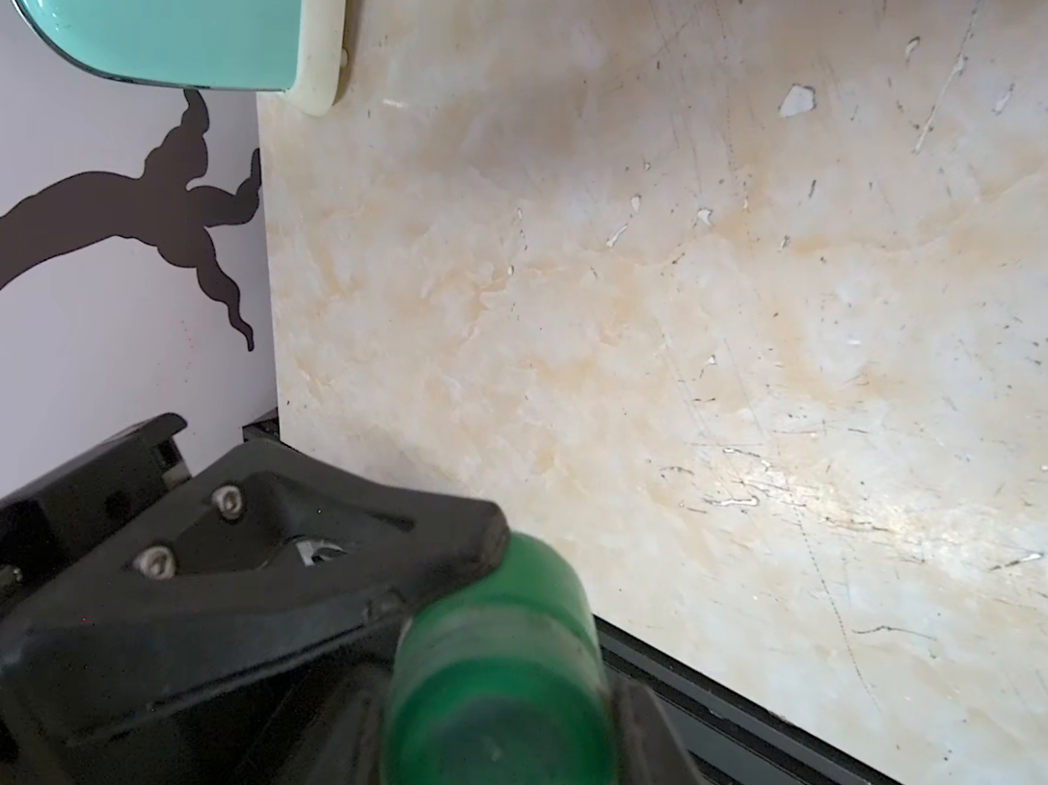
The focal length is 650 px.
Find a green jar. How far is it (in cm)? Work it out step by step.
Position in the image: (501, 727)
Endpoints: (387, 724), (607, 690)
Apparent span = √((607 − 387)² + (724 − 690)²) = 223 px
Actual span ≈ 3.0 cm
Distance = focal length × actual span / apparent span = 650 × 3.0 / 223 = 8.7 cm
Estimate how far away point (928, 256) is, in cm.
23.7
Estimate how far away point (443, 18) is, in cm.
38.4
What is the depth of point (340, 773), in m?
0.077
